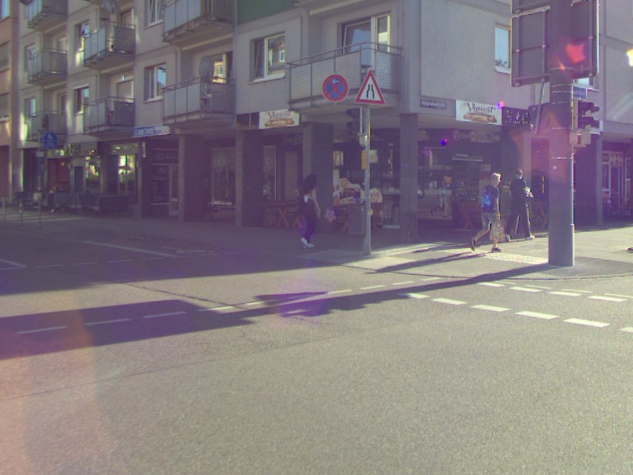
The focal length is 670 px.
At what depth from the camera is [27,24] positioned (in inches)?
1368

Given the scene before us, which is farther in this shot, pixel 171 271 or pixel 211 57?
pixel 211 57

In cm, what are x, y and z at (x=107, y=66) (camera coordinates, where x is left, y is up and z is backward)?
(896, 713, -2912)

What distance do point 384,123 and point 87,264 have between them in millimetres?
9992

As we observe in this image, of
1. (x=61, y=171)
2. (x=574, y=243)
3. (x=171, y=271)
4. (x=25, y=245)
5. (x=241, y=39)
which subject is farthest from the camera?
(x=61, y=171)

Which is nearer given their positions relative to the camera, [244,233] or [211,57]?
[244,233]

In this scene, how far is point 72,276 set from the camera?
11625 millimetres

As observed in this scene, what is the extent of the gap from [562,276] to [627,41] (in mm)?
14926

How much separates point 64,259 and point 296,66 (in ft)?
24.6

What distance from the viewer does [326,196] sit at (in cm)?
1908

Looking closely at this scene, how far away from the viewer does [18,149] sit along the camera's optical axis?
39155mm

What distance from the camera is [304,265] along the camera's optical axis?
1329 centimetres

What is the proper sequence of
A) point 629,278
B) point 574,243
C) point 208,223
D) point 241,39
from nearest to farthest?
point 629,278
point 574,243
point 241,39
point 208,223

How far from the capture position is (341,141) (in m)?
22.2

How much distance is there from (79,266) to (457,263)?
716 cm

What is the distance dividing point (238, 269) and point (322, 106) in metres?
6.32

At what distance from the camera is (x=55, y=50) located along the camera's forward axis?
1271 inches

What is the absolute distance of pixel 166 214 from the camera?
2817 cm

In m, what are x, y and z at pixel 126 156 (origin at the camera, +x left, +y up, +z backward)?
(7.87, 3.27, -28.39)

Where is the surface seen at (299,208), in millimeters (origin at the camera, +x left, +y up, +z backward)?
(387, 684, -16290)

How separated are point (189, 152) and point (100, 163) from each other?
7.55 metres

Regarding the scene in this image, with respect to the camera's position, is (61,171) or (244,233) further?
(61,171)

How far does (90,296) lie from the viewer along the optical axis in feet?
31.3
